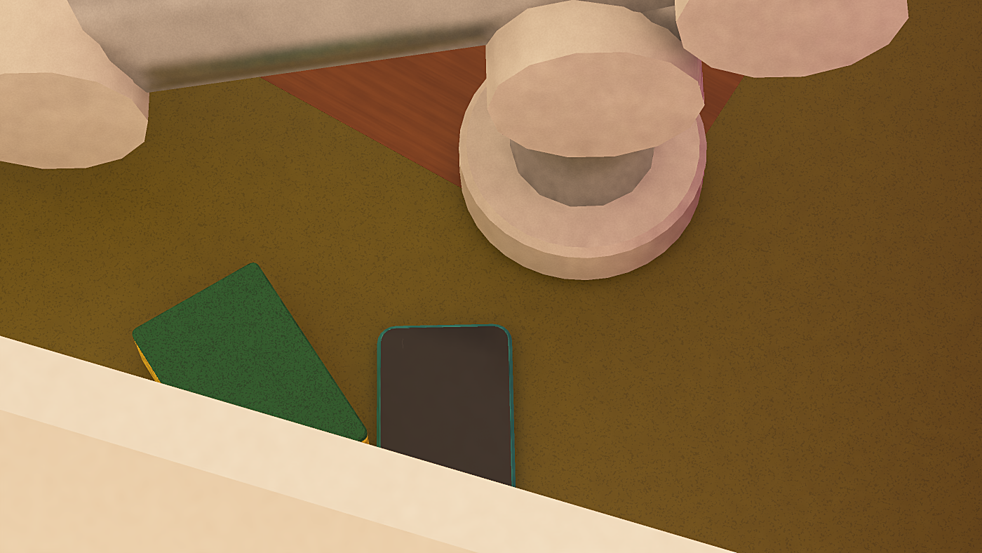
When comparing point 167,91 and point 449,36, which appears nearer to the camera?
point 449,36

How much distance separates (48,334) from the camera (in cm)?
113.8

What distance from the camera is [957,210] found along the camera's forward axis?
1.16m

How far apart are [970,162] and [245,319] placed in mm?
398

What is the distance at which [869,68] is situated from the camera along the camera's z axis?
1201 millimetres

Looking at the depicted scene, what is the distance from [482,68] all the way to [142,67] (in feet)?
0.73

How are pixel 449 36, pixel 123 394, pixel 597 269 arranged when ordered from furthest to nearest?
pixel 597 269, pixel 449 36, pixel 123 394

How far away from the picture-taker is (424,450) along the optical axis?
3.611ft

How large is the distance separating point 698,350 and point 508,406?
0.10 metres

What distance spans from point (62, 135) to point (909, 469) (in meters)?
0.46

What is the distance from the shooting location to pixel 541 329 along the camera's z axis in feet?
3.73

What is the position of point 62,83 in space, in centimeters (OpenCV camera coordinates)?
(-20.4, -9.2, 104.1)

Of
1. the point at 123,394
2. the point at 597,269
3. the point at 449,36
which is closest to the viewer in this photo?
the point at 123,394

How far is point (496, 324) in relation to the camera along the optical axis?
3.711 ft

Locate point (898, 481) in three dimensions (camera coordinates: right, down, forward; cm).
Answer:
(20.5, 10.3, 110.0)

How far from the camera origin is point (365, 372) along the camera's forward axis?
1128 mm

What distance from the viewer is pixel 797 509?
43.09 inches

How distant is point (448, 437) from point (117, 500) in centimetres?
47.9

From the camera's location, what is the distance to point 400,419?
1108 millimetres

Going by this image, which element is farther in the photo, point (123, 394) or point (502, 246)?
point (502, 246)

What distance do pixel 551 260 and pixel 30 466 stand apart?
52.8 centimetres

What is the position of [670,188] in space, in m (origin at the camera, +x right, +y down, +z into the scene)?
(0.093, -0.046, 1.131)

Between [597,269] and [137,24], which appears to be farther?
[597,269]
